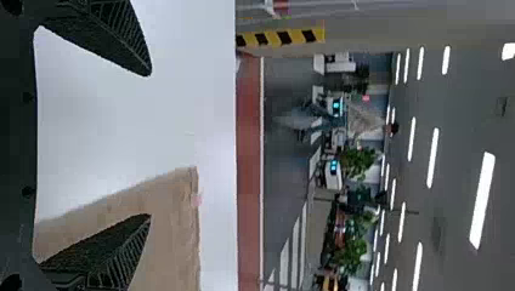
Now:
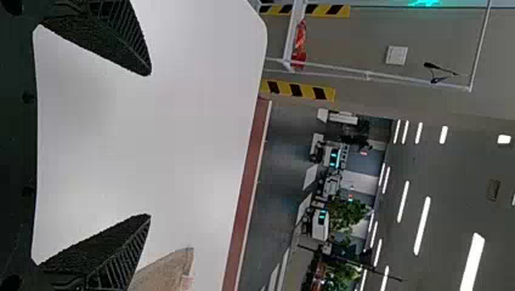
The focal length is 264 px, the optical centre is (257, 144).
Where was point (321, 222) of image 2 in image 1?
[333, 173]
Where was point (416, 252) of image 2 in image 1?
[429, 184]
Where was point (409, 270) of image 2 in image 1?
[425, 202]
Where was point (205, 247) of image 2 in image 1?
[213, 172]
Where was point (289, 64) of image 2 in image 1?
[273, 9]
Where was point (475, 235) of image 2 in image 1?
[485, 154]
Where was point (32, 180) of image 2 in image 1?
on the gripper
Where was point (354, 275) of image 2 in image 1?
[372, 219]
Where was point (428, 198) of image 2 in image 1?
[436, 129]
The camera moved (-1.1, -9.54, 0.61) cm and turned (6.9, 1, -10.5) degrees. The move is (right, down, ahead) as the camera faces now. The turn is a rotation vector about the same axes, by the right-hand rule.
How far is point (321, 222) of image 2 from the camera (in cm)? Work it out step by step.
Match in image 1: (333, 173)
Lens distortion: small
With the camera's turn undone = (333, 173) rotated by (-6.9, -1, 10.5) degrees = (320, 219)
Shift in y = 219 - 222 = -3 px, too small to triangulate
Estimated depth ~ 703.9 cm
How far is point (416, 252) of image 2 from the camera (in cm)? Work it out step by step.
Match in image 1: (429, 184)
Lens distortion: small
With the camera's turn undone = (429, 184) rotated by (-6.9, -1, 10.5) degrees = (415, 248)
Shift in y = 248 - 252 = -4 px, too small to triangulate
Estimated depth ~ 556.2 cm
